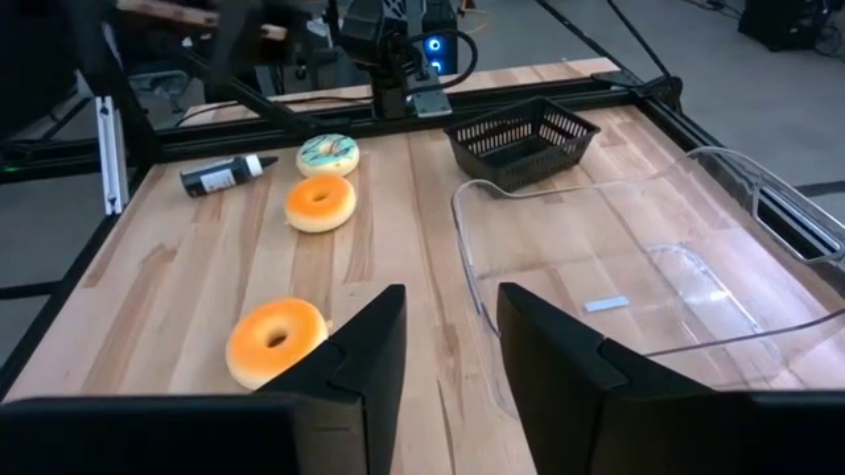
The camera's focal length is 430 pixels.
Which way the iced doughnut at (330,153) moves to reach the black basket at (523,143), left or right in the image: right.
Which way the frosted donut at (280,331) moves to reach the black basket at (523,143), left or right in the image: right.
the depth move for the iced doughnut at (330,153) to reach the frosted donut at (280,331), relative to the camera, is closer
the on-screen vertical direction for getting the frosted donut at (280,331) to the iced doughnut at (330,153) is up
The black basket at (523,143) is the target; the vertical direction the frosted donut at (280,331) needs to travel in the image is up.
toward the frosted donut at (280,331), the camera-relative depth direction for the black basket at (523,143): closer
